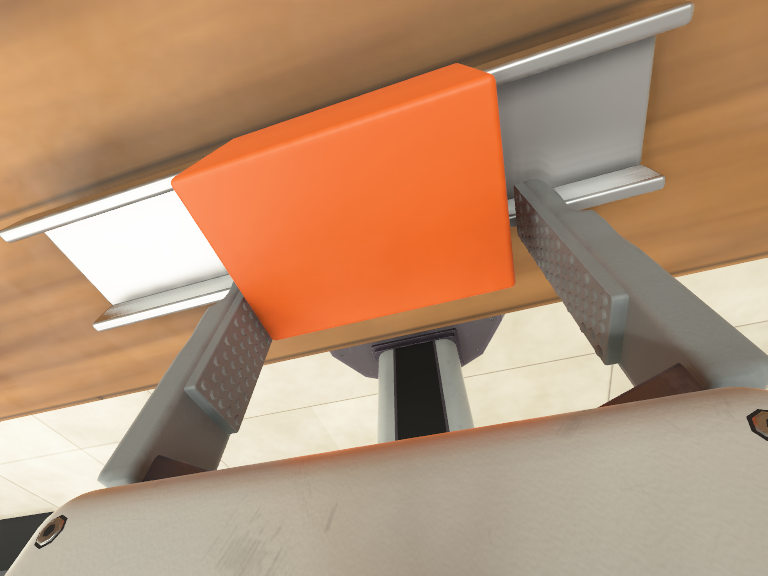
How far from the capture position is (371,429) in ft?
5.19

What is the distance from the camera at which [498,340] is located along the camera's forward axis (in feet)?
4.14

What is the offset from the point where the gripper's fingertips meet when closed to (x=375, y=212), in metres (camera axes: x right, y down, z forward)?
(-0.005, -0.003, -0.044)

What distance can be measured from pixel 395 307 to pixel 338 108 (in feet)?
0.22

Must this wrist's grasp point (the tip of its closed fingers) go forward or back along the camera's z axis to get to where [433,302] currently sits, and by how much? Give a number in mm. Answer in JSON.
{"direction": "back", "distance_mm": 25}

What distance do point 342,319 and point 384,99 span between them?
7.1cm

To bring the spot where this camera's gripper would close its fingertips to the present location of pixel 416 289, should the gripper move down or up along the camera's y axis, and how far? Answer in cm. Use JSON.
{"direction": "down", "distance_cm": 1.9}

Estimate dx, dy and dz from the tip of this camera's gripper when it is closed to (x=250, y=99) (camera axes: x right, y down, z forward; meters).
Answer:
(-0.058, -0.059, 0.000)

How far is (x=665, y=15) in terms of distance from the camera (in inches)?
4.01

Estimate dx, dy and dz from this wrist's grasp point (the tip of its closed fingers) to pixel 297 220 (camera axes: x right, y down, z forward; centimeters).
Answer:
(-2.8, -0.1, -4.2)

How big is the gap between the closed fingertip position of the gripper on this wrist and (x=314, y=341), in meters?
0.11

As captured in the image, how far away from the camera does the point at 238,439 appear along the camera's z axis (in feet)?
5.36

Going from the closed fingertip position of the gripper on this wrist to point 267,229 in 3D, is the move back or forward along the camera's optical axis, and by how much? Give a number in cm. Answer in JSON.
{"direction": "back", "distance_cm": 4.1}

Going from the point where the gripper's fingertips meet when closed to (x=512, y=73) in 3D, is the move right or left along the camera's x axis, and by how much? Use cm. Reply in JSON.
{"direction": "right", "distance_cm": 3.8}

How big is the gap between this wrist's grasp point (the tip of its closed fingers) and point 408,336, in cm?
78.1

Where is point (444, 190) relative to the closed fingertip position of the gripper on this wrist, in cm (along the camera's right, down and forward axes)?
(1.4, -0.9, -4.8)

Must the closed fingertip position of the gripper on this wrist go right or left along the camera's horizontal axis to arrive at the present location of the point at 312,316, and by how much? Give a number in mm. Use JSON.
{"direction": "left", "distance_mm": 28}

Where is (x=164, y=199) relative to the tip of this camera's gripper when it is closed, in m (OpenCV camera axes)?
(-0.097, -0.020, 0.006)

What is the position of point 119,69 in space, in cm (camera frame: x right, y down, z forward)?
(-10.5, -8.7, 13.9)

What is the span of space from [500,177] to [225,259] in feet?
0.28
